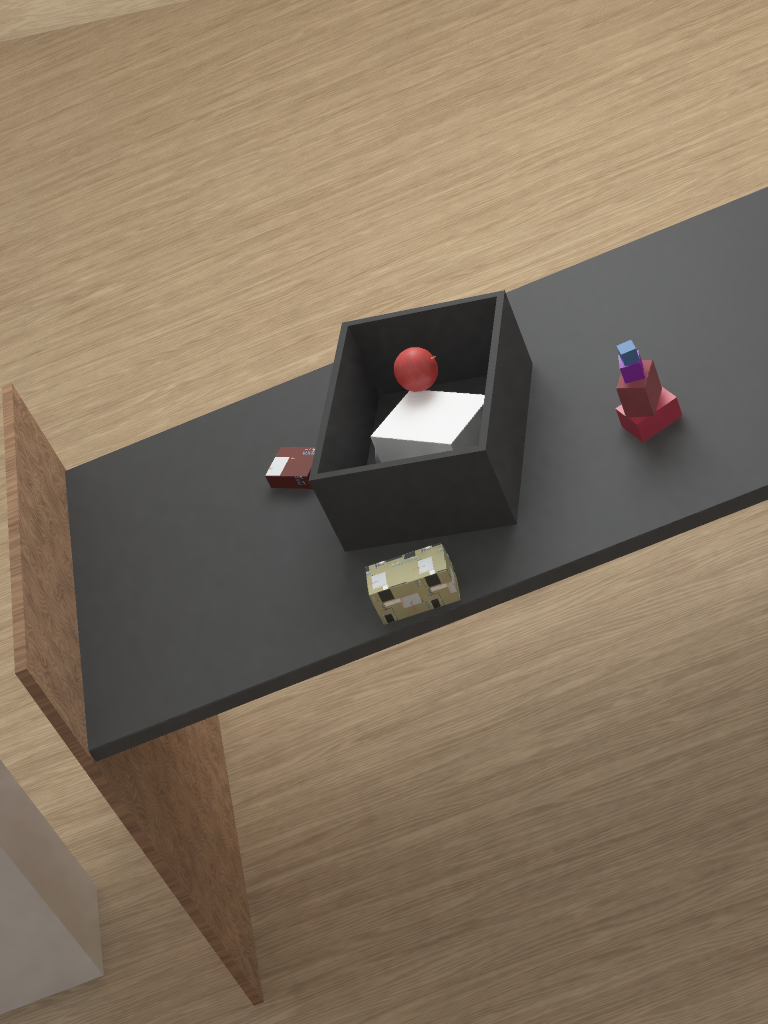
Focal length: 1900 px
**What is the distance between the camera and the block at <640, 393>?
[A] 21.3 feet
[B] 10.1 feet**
[B] 10.1 feet

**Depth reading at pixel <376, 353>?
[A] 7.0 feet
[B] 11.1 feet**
[B] 11.1 feet

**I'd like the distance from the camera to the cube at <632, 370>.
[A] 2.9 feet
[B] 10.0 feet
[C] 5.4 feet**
[B] 10.0 feet

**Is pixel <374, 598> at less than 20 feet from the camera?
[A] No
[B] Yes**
[B] Yes

